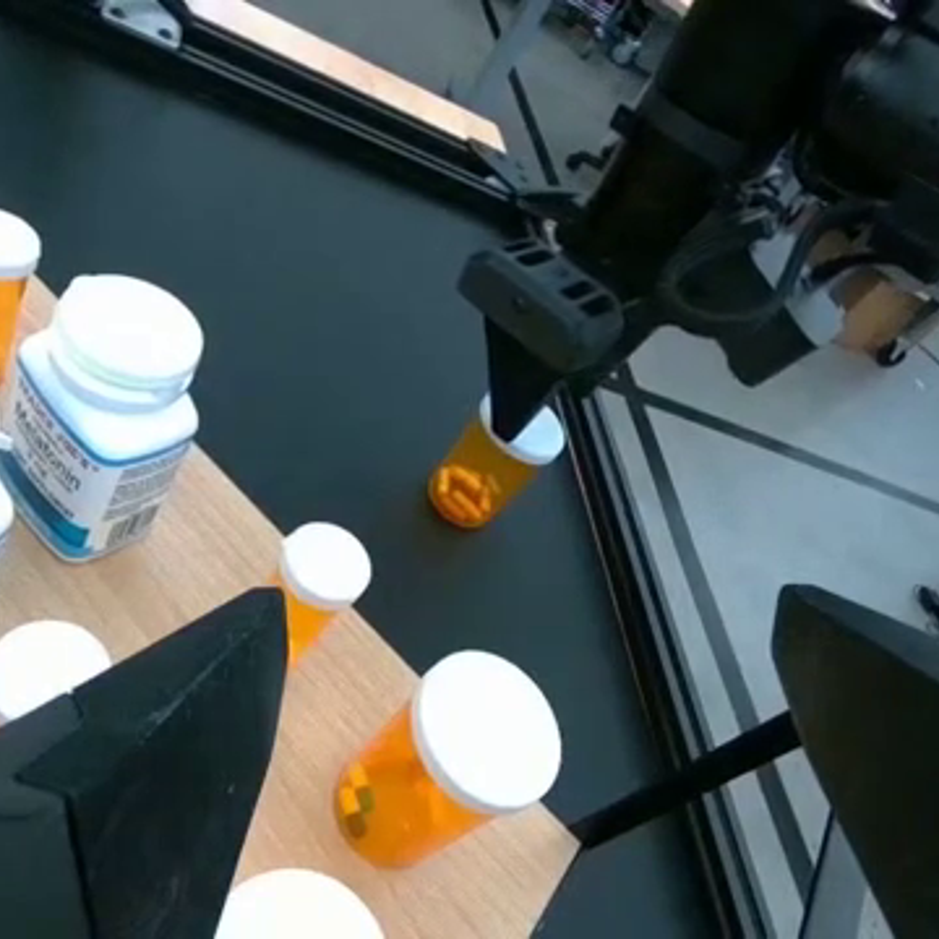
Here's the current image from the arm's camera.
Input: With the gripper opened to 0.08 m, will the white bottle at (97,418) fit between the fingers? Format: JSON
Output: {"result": true}
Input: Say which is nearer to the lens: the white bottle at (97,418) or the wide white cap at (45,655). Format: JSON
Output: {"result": "wide white cap"}
